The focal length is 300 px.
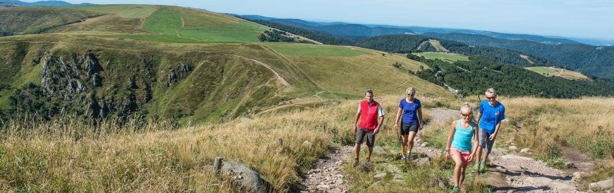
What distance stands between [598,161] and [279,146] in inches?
308

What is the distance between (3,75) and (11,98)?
1366 cm

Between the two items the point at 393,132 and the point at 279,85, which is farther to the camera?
the point at 279,85

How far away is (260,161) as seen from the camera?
638 cm

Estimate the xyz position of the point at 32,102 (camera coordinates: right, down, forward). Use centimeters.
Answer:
(-6322, 143, 6788)

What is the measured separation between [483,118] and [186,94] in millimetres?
73690

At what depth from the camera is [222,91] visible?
69750 mm

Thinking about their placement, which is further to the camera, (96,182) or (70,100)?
(70,100)

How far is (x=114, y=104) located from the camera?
72.6 metres

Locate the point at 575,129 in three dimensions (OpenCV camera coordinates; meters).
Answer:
(8.56, 1.05, 9.43)

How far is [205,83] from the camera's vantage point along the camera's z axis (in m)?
75.2

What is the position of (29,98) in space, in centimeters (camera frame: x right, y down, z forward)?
(-6444, 35, 6844)

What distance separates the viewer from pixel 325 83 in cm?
7062

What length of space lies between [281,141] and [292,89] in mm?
48613

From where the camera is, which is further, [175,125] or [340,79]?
[340,79]

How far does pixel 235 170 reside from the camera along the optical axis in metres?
5.28

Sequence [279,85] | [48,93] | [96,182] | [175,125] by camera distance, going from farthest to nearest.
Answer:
[48,93] → [279,85] → [175,125] → [96,182]

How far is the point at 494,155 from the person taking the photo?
866 cm

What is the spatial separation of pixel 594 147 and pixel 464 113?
5161mm

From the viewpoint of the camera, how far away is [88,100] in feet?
237

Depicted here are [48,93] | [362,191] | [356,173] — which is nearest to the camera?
[362,191]

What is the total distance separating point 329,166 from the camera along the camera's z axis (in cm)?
755

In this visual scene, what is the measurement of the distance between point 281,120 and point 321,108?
5957 mm
